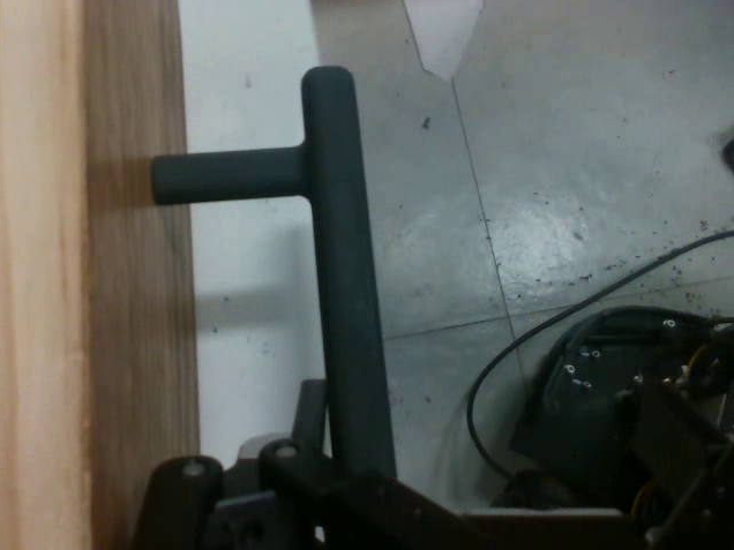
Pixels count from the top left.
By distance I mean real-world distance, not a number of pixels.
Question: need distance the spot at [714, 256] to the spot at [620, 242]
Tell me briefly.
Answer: Estimated: 0.113 m.

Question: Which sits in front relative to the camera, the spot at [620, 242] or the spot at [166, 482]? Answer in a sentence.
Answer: The spot at [166, 482] is closer to the camera.

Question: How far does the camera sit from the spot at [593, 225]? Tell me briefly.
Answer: 0.832 m from the camera.

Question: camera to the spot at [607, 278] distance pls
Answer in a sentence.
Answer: It's 0.816 m away.

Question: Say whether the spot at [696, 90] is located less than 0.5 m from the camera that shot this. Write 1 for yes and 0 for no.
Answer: 0

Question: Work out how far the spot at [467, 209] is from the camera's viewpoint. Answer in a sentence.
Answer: Its depth is about 0.827 m.

